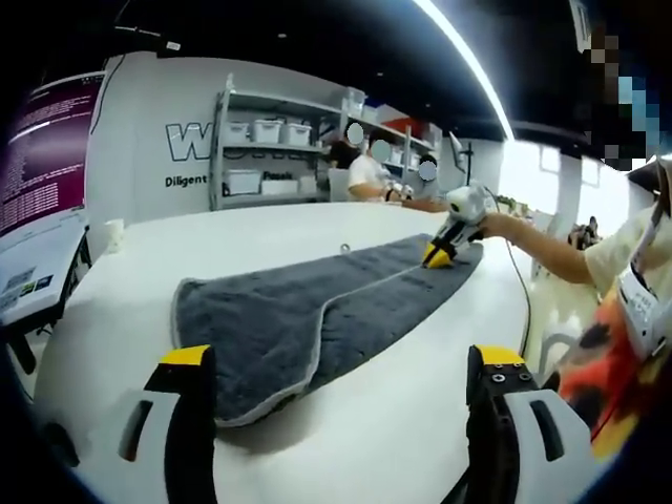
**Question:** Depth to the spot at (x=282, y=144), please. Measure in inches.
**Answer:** The depth is 83in.

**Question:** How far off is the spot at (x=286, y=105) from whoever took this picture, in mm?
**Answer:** Roughly 2161mm.

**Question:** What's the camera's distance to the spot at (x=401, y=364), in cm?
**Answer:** I'd say 20cm.

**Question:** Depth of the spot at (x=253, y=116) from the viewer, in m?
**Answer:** About 2.28m.

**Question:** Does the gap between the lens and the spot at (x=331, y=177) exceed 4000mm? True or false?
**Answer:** False

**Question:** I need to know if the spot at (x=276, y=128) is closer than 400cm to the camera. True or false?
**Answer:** True

